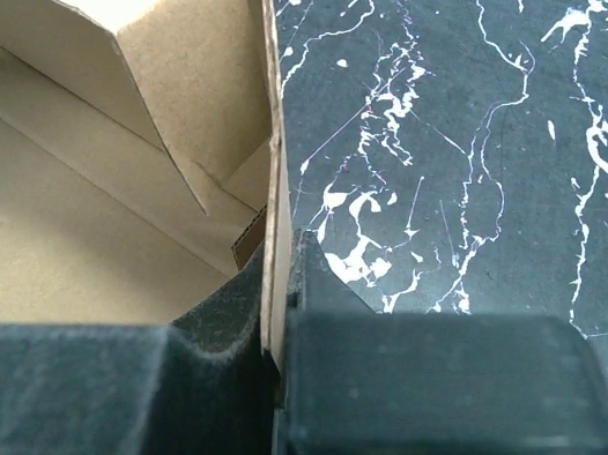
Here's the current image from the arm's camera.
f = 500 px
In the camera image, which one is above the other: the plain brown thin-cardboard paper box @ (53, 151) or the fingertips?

the plain brown thin-cardboard paper box @ (53, 151)

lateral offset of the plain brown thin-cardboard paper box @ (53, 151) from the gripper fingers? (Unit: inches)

left 3.9in

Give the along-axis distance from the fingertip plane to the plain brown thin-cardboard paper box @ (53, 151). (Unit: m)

roughly 0.061m

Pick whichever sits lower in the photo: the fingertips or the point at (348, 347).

the point at (348, 347)

